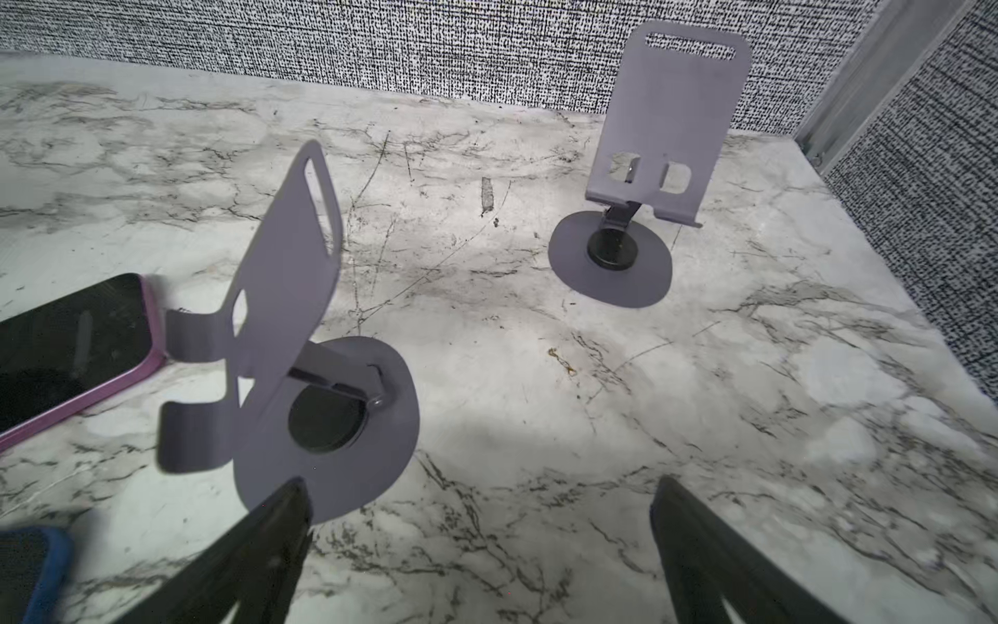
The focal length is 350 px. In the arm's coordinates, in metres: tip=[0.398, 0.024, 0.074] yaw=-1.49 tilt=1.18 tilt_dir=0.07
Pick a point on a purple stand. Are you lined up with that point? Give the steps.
Purple stand: pixel (291, 302)
Going straight down, the gripper lands at: (480, 542)
Gap right in the picture ≈ -0.053 m
Gap up in the picture ≈ 0.034 m
Picture right, in the arm's axes = (cos(yaw), sin(yaw)) = (cos(-1.49), sin(-1.49)) = (0.081, -0.997)
Picture up, in the arm's axes = (-sin(yaw), cos(yaw)) = (0.997, 0.081)
Move = gap right · picture right + gap up · picture up = -0.053 · (0.081, -0.997) + 0.034 · (0.997, 0.081) = (0.030, 0.056) m
Target = tip + move = (0.398, 0.024) + (0.030, 0.056) = (0.428, 0.080) m
Length of the move = √(0.030² + 0.056²) = 0.064 m
Lined up (within 0.02 m)? 0.064 ≥ 0.02, so no
